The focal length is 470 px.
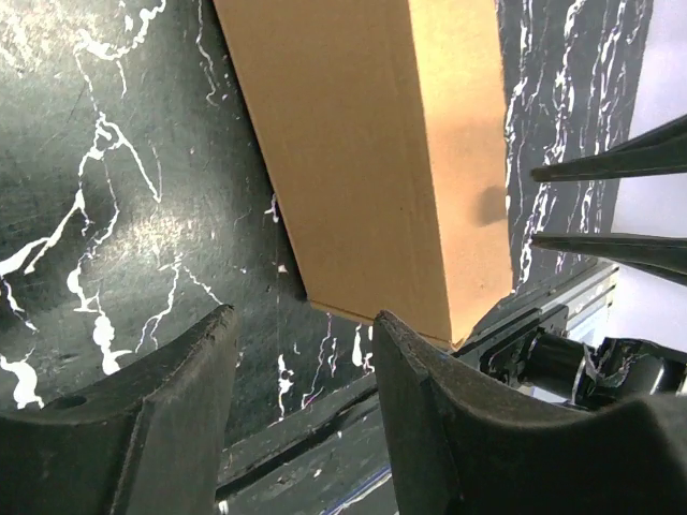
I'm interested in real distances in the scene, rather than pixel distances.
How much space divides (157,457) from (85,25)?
183 mm

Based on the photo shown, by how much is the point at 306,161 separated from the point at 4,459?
0.197 metres

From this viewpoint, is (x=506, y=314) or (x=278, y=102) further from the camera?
(x=506, y=314)

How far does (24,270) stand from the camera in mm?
178

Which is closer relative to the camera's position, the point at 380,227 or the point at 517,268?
the point at 380,227

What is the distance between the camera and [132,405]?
0.069 metres

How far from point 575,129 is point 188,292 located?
51.6 centimetres

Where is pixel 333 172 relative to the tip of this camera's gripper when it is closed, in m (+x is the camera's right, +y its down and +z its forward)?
(0.008, -0.058, 0.066)

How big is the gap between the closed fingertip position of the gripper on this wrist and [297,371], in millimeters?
168

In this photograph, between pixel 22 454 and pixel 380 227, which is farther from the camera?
pixel 380 227

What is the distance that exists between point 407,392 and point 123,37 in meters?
0.188

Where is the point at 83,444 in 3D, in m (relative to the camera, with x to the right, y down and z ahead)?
(-0.028, 0.020, 0.048)

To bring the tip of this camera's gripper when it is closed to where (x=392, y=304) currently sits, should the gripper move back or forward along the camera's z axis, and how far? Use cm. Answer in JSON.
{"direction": "forward", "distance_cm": 8.1}

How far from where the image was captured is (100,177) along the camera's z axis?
194 millimetres

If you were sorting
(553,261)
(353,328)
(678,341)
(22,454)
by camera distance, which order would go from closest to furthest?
(22,454) < (353,328) < (553,261) < (678,341)

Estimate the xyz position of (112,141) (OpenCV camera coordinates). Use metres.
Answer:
(-0.101, -0.051, 0.195)

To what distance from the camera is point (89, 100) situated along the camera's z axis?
0.186 meters

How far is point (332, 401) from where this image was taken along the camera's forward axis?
342 mm

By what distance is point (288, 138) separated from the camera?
0.741ft

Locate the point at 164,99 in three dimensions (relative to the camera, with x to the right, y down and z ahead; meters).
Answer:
(-0.083, -0.073, 0.209)

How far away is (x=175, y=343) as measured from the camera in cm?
10.7

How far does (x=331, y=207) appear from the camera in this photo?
0.228 meters

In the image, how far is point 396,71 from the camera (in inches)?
6.56

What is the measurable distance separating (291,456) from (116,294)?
0.592 feet

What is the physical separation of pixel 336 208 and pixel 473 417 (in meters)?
0.170

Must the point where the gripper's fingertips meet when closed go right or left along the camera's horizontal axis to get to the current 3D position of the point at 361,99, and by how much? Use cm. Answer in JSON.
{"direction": "right", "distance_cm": 2.0}

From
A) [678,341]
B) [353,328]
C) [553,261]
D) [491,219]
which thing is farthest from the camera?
[678,341]
